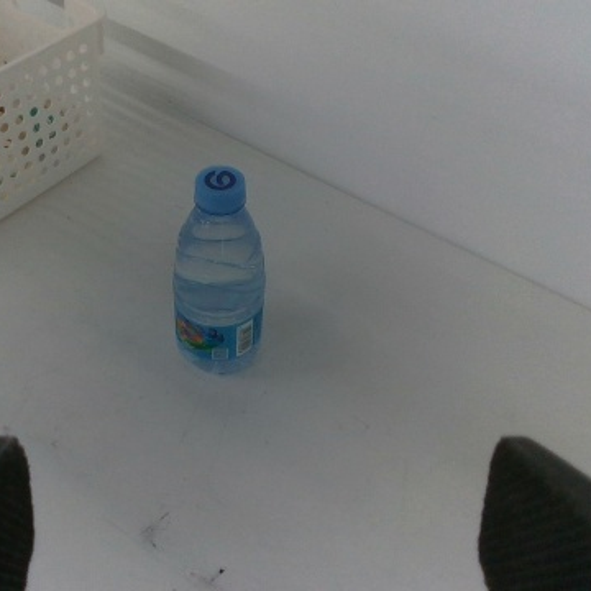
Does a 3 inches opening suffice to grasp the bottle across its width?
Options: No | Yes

Yes

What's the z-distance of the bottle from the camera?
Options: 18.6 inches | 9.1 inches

18.6 inches

